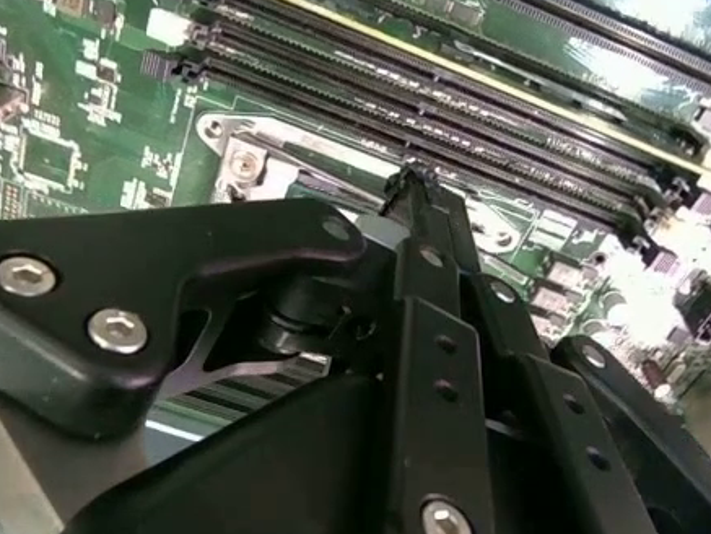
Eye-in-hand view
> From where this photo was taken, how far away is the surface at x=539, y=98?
I'd say 17.6 cm.
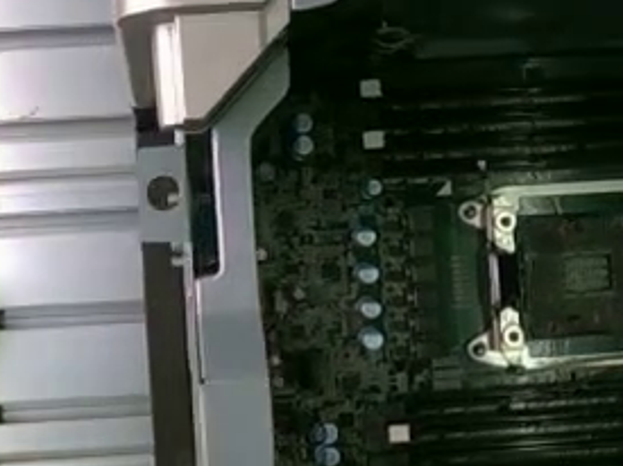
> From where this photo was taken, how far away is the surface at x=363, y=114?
I'd say 36.4 cm.
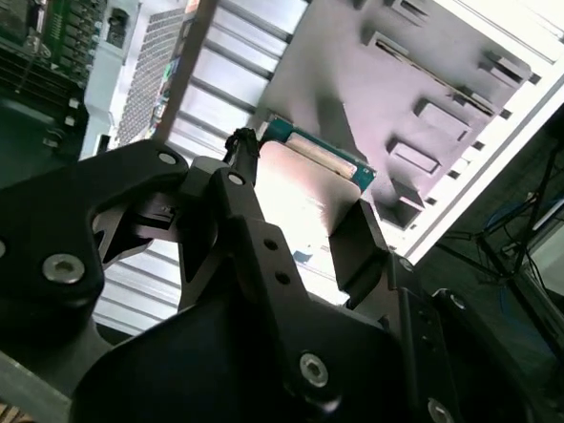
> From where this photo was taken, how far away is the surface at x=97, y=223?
I'd say 8.2 cm.
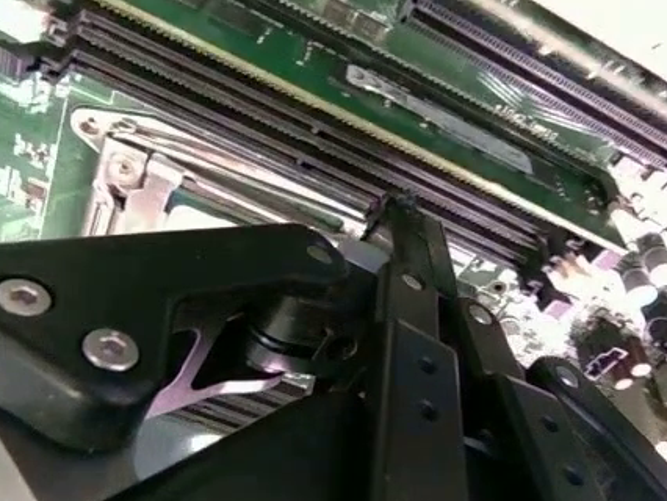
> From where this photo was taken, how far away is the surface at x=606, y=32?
I'd say 7.4 cm.
